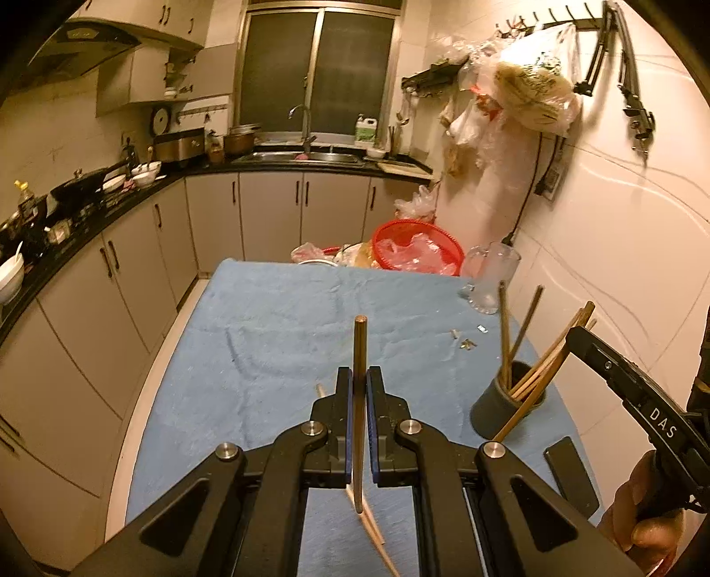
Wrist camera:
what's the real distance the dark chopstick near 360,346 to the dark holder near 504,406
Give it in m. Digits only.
0.28
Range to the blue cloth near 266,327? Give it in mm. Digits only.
454
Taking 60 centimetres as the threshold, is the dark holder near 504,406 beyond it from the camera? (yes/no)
no
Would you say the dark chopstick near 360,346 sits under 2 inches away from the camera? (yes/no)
no
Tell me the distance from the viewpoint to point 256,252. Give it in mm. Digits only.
1603
